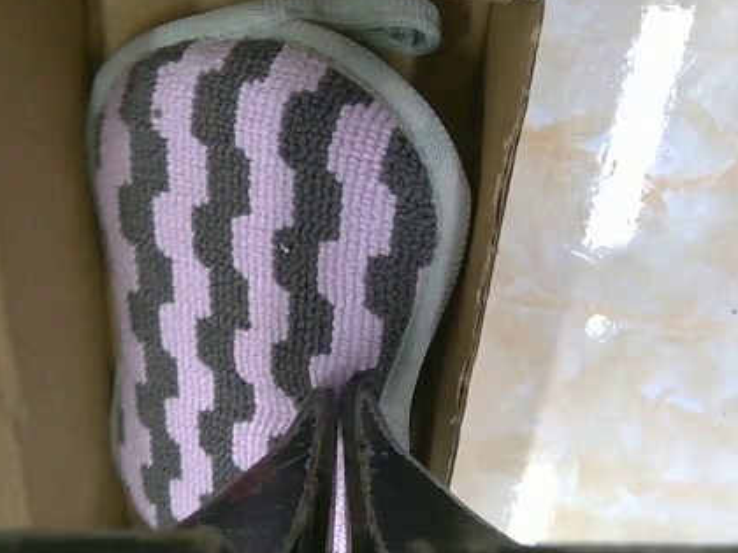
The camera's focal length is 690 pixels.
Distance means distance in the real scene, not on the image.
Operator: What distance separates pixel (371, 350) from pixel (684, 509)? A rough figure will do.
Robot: Roughly 12 cm.
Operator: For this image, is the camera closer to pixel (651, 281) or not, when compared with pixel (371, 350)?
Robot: No.
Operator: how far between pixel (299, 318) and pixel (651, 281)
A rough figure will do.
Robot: Roughly 9 cm.
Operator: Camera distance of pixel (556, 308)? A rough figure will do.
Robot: Roughly 18 cm.
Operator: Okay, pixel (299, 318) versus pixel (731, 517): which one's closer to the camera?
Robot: Pixel (299, 318).
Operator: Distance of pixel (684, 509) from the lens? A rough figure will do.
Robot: Roughly 20 cm.
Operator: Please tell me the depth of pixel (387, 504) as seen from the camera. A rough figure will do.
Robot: Roughly 8 cm.
